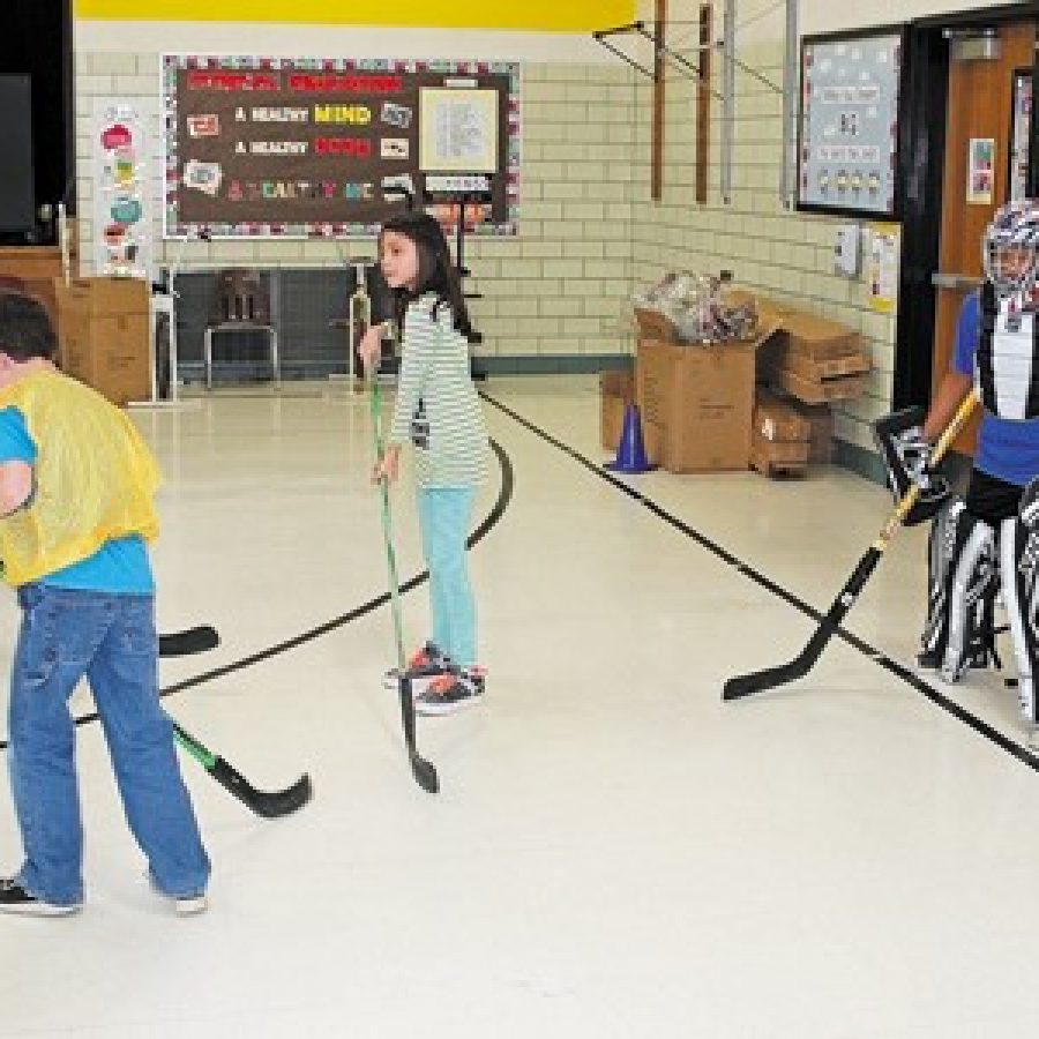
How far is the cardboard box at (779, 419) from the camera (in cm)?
924.2
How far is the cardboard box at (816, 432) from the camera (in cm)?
953.9
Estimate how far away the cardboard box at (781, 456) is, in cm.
925.0
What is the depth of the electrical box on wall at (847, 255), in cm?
942.2
